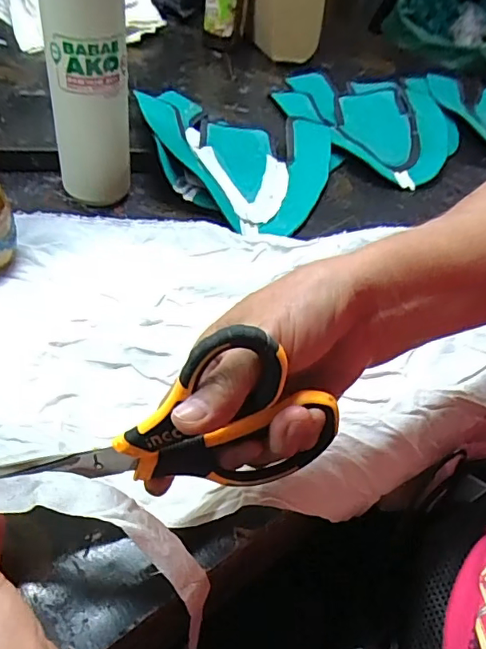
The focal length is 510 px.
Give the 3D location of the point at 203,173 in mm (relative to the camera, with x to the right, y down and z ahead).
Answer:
(-43, -136, 575)

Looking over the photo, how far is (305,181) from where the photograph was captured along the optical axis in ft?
2.076

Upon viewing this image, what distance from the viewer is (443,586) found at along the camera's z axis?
30.6 cm

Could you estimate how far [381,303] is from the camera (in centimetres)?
26.9

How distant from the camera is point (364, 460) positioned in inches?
12.77

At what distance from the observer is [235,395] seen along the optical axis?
0.232 m

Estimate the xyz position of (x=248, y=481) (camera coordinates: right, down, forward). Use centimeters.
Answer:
(0.3, 8.4, 26.0)

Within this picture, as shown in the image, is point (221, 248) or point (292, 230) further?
point (292, 230)

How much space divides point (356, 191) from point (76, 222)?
0.310 metres

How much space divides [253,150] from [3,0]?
0.584 m

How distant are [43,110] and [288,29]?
0.468m

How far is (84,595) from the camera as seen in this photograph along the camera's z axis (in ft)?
0.820

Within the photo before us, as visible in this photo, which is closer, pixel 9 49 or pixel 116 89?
pixel 116 89

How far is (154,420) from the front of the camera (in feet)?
0.790

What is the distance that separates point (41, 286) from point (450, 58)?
162.1 cm

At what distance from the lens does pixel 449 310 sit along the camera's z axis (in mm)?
294

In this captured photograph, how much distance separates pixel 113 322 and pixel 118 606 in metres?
0.230

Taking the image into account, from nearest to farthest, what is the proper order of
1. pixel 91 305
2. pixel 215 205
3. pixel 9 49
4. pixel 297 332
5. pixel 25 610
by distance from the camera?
pixel 25 610
pixel 297 332
pixel 91 305
pixel 215 205
pixel 9 49

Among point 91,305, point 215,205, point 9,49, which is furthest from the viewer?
point 9,49

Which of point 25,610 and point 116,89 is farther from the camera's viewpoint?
point 116,89

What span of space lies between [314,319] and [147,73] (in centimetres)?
69.8

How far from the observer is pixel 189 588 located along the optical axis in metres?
0.255

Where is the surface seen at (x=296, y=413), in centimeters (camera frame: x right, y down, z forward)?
(2.5, 4.4, 24.0)
